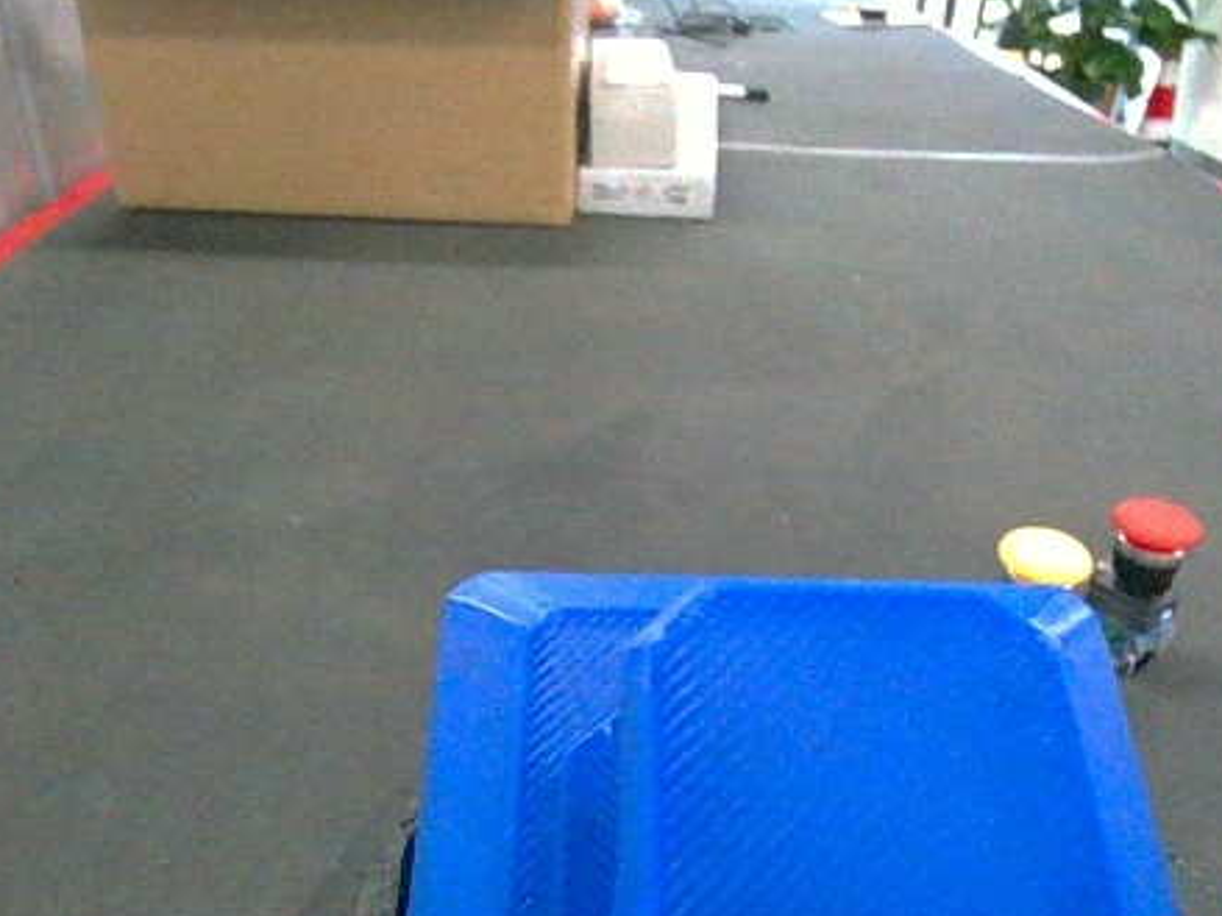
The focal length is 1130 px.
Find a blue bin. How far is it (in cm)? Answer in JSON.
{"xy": [794, 875], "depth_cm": 6.5}
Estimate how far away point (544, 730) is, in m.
0.073
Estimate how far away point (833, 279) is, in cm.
102.8
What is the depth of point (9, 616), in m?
0.569
